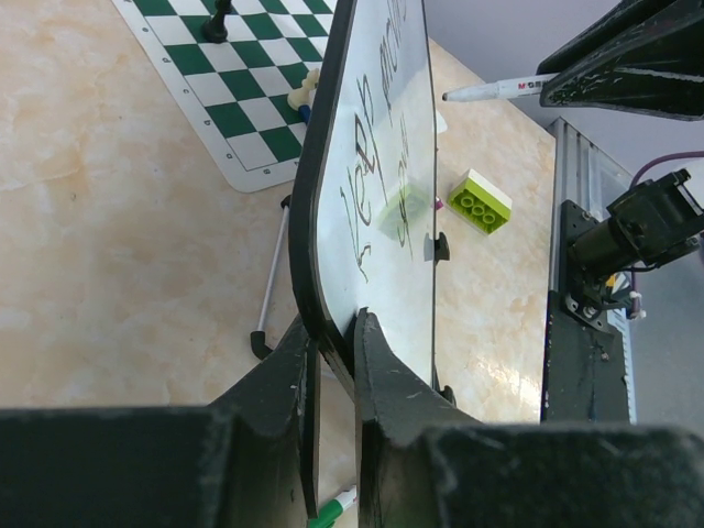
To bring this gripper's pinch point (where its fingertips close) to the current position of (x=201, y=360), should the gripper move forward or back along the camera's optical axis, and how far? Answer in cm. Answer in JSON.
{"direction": "forward", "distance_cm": 16.7}

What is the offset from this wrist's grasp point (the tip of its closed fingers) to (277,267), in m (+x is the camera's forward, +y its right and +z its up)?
(0.233, -0.055, 0.016)

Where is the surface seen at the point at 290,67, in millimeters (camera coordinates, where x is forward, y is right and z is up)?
(510, -66, 212)

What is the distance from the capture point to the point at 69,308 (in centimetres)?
28.8

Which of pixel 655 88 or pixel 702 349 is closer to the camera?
pixel 655 88

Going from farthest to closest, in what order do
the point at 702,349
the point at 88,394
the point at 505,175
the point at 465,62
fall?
the point at 465,62 → the point at 702,349 → the point at 505,175 → the point at 88,394

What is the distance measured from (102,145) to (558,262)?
51.7cm

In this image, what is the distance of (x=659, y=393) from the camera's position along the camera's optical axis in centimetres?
57.3

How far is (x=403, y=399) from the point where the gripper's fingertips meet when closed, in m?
0.069

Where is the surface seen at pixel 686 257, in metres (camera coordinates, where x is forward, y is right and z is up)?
(0.801, 0.555, 0.010)

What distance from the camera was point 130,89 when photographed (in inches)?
15.28

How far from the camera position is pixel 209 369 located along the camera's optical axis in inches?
12.45

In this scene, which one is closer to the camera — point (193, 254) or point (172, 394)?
point (172, 394)

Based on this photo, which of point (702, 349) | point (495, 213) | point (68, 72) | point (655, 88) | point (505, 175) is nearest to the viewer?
point (655, 88)

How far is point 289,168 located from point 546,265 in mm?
341

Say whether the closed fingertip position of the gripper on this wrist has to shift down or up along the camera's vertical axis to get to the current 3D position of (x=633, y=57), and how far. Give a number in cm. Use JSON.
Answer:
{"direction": "up", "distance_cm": 12.0}

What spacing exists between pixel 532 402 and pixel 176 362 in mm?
337

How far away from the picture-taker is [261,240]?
1.266 ft

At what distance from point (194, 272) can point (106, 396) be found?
0.103m

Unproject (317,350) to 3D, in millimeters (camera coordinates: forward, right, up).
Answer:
(121, -9, -22)

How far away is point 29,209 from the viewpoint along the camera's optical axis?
302 mm

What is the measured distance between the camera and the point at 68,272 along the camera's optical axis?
0.976ft

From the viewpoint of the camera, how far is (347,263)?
0.440 ft

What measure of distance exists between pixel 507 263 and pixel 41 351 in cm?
45.6

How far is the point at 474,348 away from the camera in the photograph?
1.497 feet

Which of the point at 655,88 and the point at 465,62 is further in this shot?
the point at 465,62
